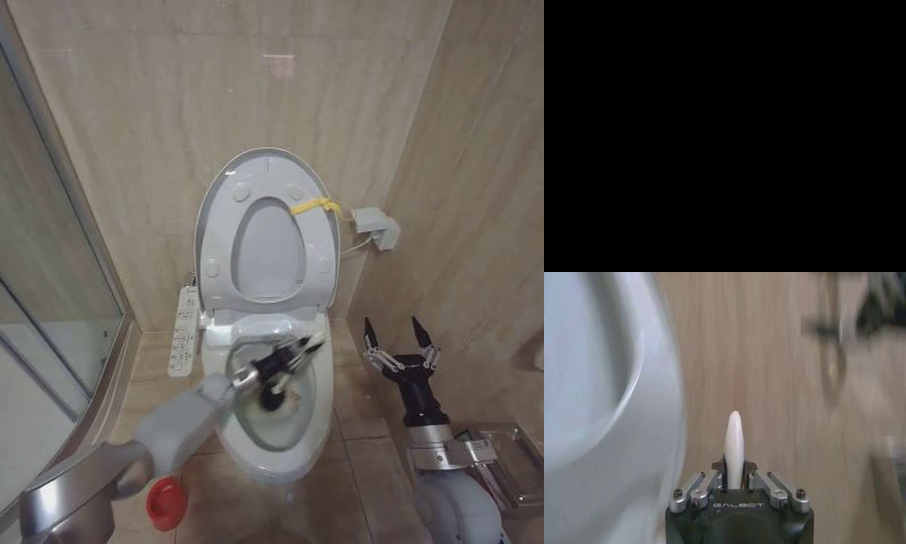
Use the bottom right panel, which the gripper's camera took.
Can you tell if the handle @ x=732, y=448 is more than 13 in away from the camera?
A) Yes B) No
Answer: B
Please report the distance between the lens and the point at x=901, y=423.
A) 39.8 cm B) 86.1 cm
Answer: A
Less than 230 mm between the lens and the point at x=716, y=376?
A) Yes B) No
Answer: B
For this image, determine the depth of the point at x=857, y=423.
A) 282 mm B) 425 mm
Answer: B
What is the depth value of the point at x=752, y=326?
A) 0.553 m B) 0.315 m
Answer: A
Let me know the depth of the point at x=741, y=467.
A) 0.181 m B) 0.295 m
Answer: A
